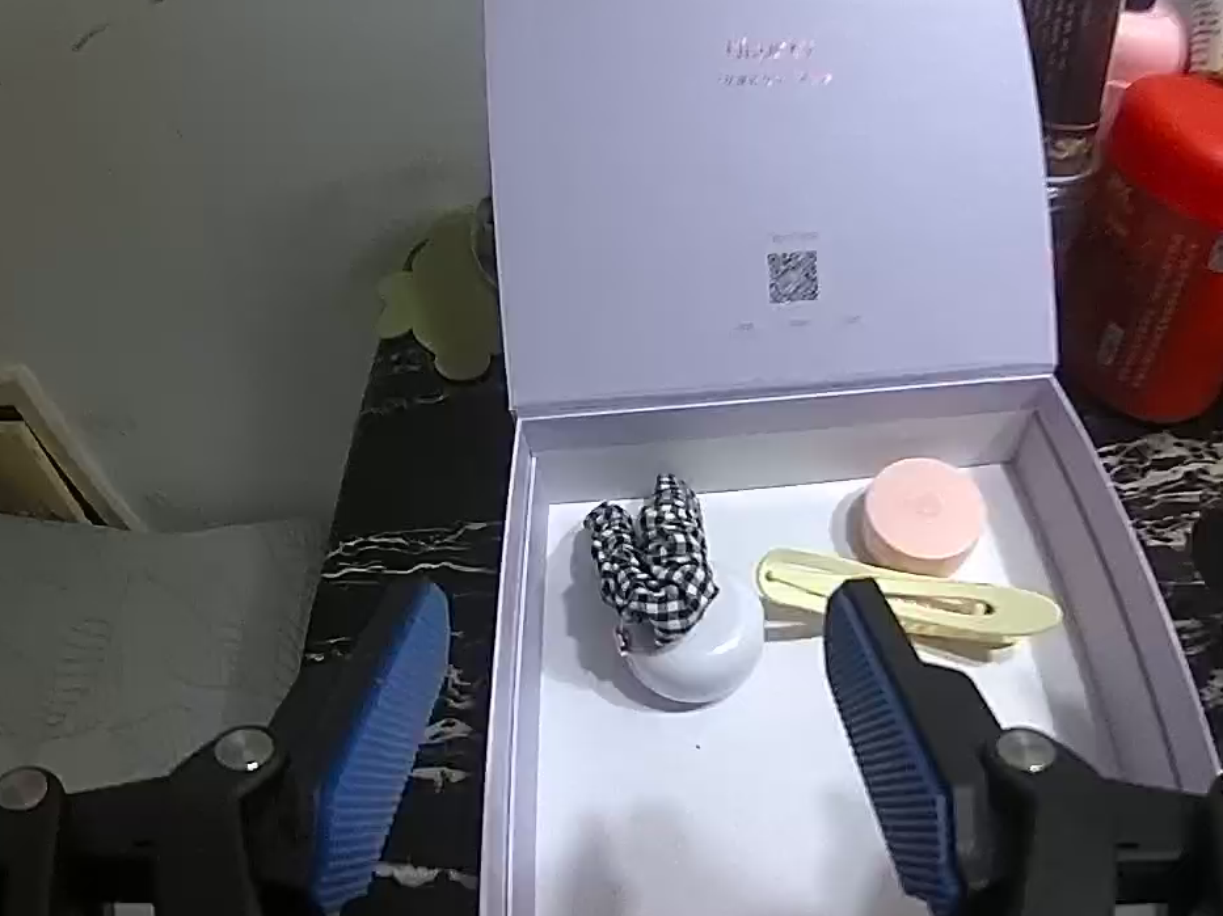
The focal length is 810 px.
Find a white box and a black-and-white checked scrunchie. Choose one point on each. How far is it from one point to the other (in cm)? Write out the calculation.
White box: at (755, 39), depth ≈ 29.2 cm
Black-and-white checked scrunchie: at (653, 554), depth ≈ 25.4 cm
Offset across the image ≈ 19.2 cm
Depth offset = 29.2 - 25.4 = 3.8 cm
Straight-line distance = sqrt(offset across the image^2 + depth offset^2) = sqrt(19.2^2 + 3.8^2) = 19.6 cm
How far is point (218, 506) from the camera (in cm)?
74.0
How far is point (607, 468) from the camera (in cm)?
32.9
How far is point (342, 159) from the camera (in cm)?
49.4
